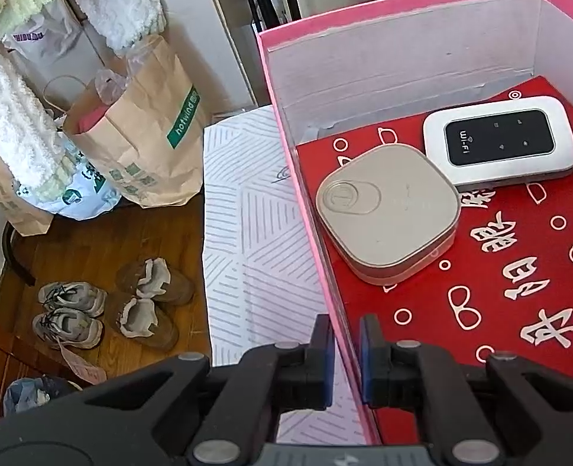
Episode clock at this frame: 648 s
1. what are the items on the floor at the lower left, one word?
shoes
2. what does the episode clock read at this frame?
The episode clock reads 648 s.
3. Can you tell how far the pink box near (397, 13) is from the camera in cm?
25.0 cm
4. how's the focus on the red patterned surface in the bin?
reasonably sharp
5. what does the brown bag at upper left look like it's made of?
brown paper
